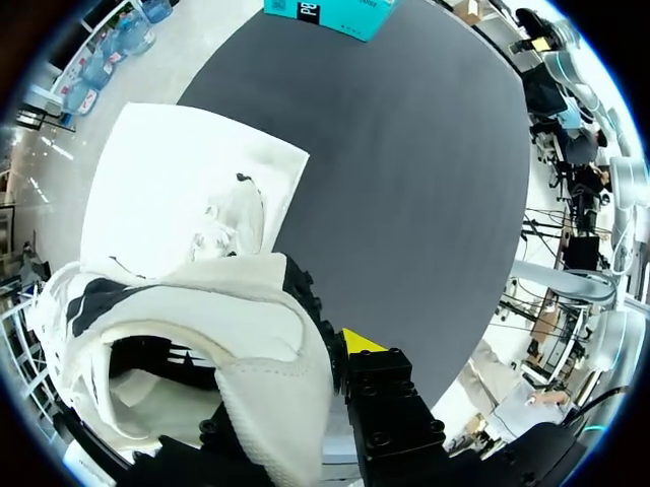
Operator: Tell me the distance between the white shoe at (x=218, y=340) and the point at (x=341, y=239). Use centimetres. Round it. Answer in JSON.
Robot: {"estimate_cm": 33}
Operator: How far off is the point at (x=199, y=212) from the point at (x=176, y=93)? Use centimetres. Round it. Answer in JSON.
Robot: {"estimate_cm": 30}
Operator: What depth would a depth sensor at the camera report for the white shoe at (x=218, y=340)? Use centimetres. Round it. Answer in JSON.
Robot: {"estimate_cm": 6}
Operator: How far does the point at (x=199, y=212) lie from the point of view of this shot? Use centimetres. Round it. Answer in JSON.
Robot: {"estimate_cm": 27}
